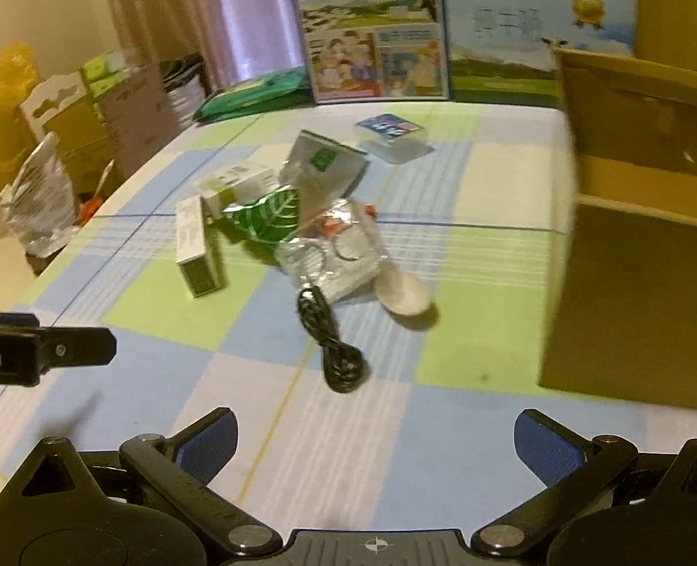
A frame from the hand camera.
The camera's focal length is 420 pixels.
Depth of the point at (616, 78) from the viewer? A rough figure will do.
35 cm
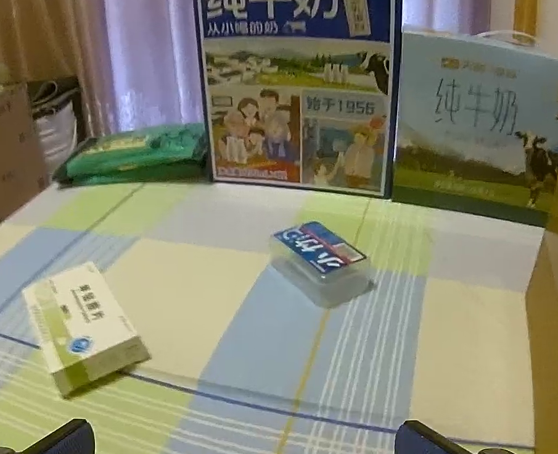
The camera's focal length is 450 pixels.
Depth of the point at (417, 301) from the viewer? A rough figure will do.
38 cm
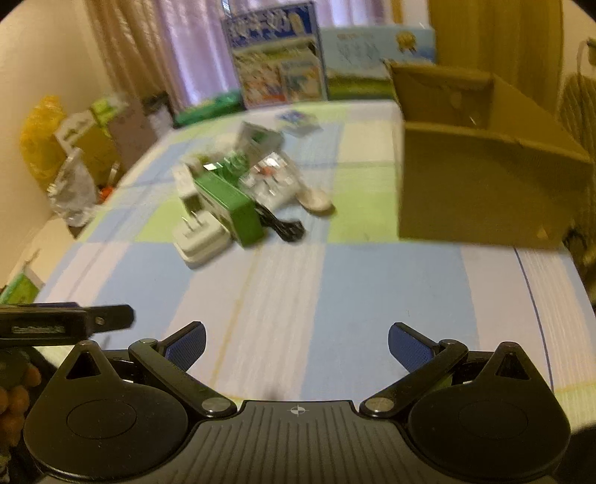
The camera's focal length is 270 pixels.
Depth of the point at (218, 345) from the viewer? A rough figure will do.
24 cm
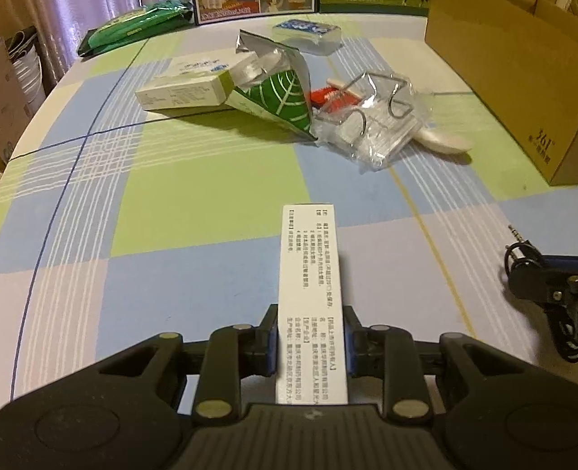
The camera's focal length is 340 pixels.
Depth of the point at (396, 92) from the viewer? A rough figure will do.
25 cm
